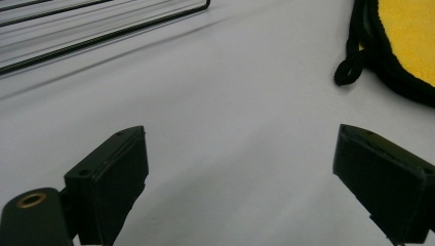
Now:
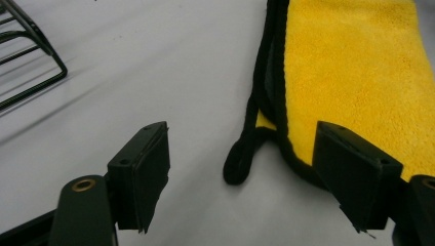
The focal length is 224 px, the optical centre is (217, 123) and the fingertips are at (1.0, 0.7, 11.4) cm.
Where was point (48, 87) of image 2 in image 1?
[193, 13]
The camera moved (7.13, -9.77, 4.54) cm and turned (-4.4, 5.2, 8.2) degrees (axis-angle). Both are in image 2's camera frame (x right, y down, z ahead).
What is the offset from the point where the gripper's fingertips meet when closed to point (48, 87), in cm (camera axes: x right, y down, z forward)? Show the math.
In image 1: (193, 13)
Lens distortion: small
With the camera's turn undone = (193, 13) rotated by (4.4, -5.2, -8.2) degrees = (153, -5)
Parallax in x = 153 - 48 = 105 px
Pixels from centre = 153 - 217 = -64 px
Depth = (focal length * move right - pixels from centre * move ahead) / parallax = (224 * 7.13 - (-64) * 4.54) / 105 = (1597.12 - (-290.56)) / 105 = 1887.68 / 105 = 18.0 cm
Right of the camera: about -13.8 cm
Down from the camera: about -2.9 cm
Offset = (right, down, depth) - fingertips = (-13.8, -2.9, 18.0) - (1.0, 0.7, 11.4) = (-14.8, -3.6, 6.6) cm
Between the fingers? no
